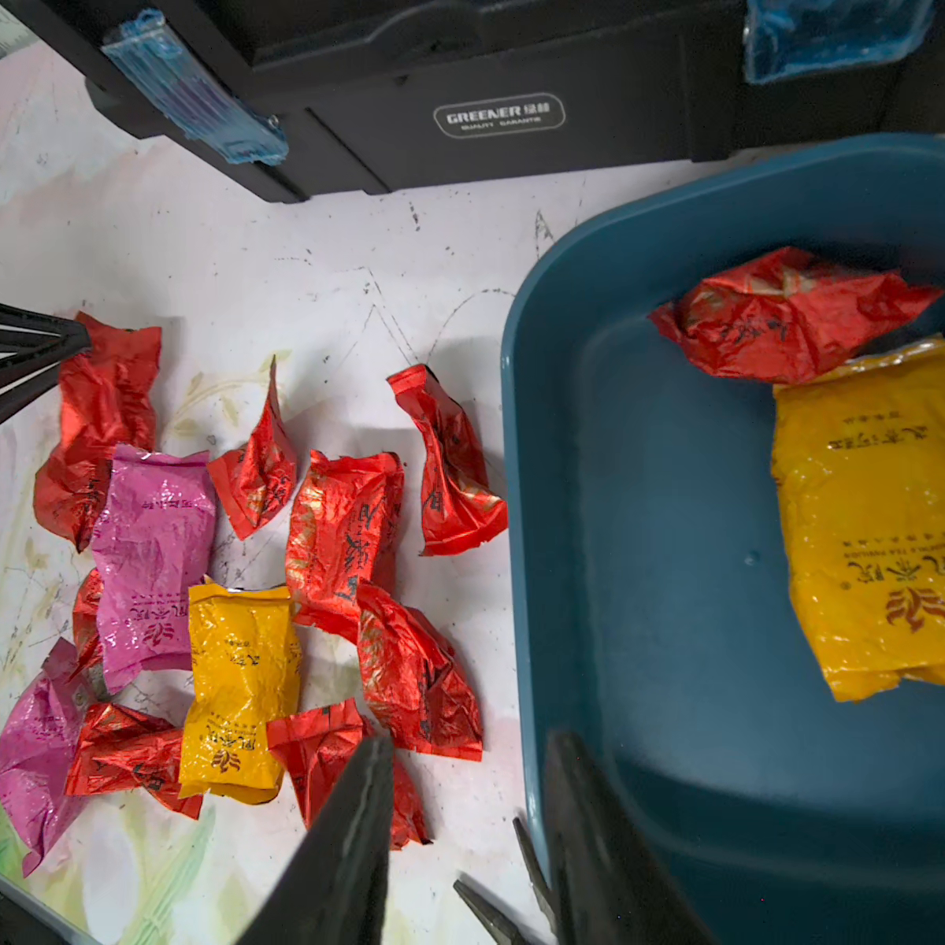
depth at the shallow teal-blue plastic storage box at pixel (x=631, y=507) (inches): 9.5
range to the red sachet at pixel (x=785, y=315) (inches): 7.4
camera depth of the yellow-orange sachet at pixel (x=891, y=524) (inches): 6.9
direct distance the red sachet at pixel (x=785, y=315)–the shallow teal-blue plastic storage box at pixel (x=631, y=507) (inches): 3.7
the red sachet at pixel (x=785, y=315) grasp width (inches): 1.7
